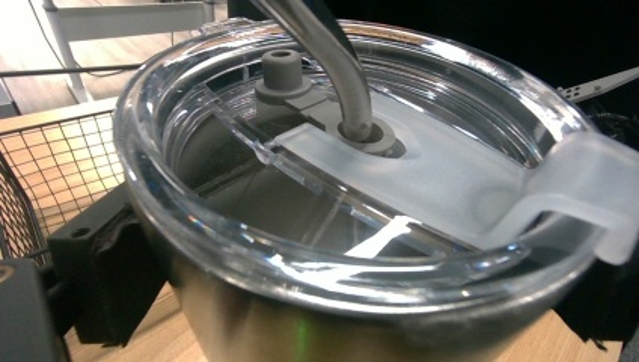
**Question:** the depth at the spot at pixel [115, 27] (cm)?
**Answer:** 159.4cm

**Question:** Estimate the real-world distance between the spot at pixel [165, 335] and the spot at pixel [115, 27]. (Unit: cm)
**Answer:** 184.7cm

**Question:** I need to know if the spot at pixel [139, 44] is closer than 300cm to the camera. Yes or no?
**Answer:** Yes

